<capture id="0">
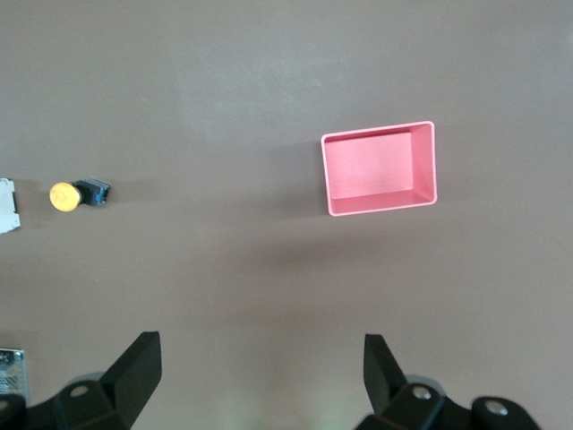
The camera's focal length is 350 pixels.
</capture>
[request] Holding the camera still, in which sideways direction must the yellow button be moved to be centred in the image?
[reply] Right.
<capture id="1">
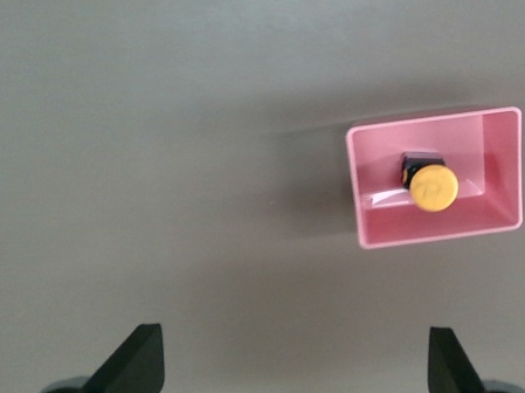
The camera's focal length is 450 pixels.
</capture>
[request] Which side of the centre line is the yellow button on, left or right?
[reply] Right.
